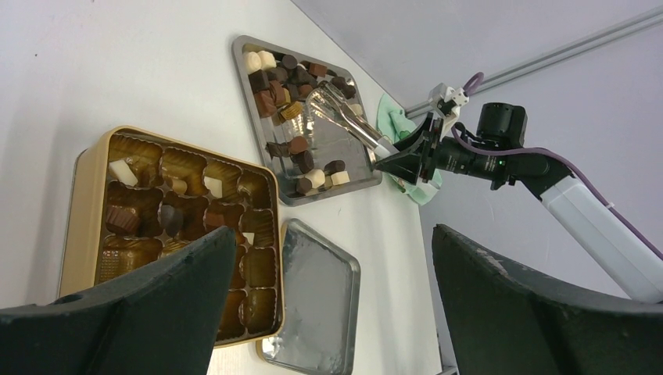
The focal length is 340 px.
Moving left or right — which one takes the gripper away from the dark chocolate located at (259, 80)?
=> right
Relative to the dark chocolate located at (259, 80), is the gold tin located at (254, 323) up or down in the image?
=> down
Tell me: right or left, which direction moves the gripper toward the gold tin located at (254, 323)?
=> left
